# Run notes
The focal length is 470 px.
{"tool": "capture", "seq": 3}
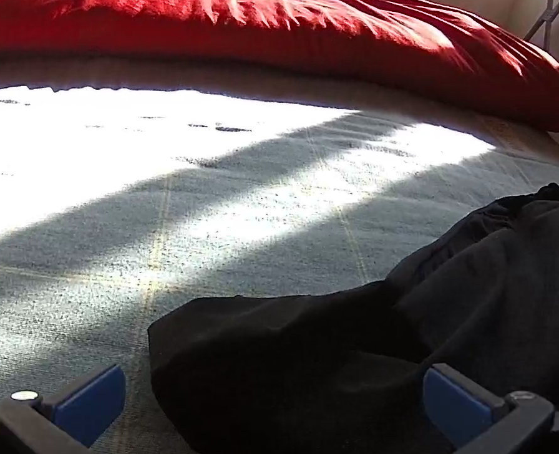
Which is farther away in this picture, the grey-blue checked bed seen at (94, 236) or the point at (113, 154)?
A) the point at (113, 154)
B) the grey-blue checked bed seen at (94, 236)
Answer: A) the point at (113, 154)
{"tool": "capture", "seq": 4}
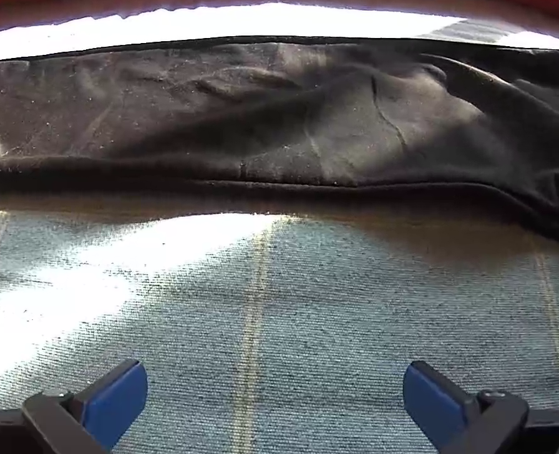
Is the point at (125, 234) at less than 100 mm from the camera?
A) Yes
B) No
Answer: B) No
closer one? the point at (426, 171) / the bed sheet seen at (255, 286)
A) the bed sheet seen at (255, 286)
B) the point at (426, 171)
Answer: A) the bed sheet seen at (255, 286)
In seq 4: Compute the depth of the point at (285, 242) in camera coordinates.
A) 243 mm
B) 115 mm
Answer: A) 243 mm
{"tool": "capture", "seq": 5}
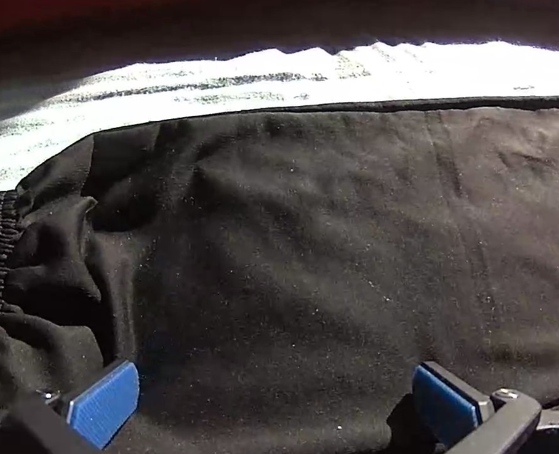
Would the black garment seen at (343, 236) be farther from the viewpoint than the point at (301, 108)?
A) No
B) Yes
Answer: A) No
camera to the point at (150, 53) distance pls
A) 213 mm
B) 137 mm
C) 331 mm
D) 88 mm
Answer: C) 331 mm
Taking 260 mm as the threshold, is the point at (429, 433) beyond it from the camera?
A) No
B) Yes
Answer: A) No
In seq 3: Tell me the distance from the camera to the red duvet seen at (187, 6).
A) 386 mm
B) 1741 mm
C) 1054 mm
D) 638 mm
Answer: D) 638 mm
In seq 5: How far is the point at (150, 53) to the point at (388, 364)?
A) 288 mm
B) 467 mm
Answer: A) 288 mm
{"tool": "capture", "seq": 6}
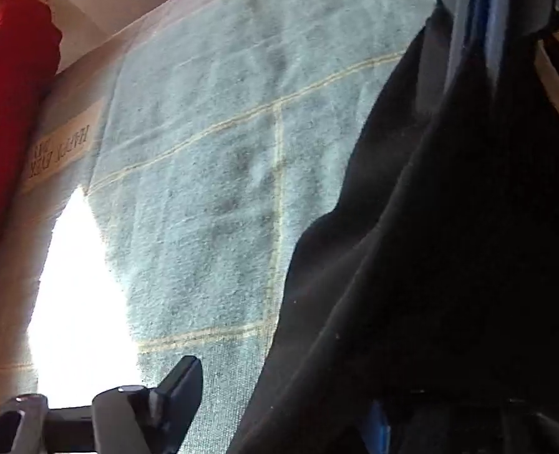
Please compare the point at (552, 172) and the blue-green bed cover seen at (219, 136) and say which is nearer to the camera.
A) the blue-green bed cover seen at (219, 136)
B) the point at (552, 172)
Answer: B) the point at (552, 172)
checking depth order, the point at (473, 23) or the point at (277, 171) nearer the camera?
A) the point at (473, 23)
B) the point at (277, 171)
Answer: A) the point at (473, 23)
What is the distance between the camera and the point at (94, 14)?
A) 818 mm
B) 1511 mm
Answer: B) 1511 mm
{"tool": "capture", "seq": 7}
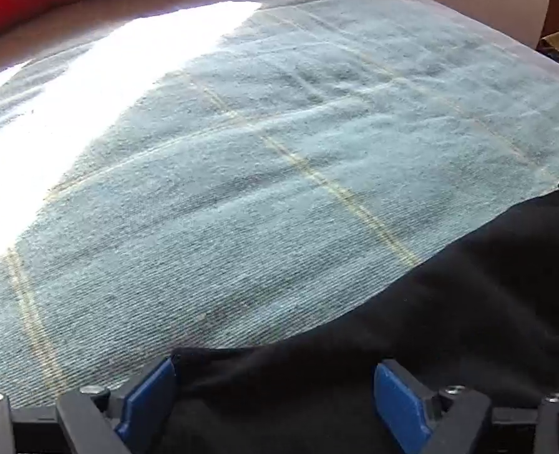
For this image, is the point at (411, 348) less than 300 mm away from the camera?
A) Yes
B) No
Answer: A) Yes
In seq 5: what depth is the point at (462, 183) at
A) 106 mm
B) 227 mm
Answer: B) 227 mm
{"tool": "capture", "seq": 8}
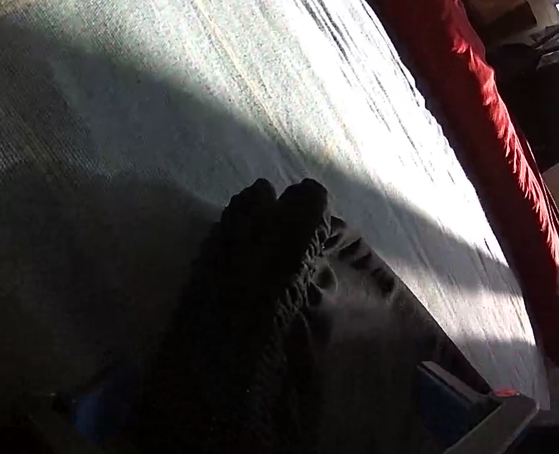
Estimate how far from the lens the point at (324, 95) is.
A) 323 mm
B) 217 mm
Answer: A) 323 mm
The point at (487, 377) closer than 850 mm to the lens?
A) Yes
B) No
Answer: A) Yes
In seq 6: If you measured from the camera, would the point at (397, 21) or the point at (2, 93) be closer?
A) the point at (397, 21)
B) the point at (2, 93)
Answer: A) the point at (397, 21)
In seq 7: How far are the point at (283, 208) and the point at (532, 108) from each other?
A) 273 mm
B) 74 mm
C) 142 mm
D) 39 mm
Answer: A) 273 mm
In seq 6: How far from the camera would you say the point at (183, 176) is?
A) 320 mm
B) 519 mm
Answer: A) 320 mm
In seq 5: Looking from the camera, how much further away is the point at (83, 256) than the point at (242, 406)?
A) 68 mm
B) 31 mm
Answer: B) 31 mm
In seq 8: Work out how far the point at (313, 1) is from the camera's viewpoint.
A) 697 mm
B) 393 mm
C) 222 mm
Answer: B) 393 mm
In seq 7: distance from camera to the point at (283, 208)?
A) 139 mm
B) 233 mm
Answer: B) 233 mm
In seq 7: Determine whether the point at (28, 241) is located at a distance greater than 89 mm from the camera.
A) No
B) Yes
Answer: B) Yes
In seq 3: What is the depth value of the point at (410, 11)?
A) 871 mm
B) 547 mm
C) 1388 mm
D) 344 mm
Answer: A) 871 mm
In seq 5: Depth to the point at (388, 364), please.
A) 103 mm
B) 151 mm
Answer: B) 151 mm
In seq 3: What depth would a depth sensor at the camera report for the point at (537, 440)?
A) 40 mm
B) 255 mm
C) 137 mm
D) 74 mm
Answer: D) 74 mm
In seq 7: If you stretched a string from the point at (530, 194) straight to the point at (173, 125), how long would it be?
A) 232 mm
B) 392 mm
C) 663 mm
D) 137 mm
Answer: A) 232 mm
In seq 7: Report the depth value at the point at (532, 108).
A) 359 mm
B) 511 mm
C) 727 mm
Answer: A) 359 mm
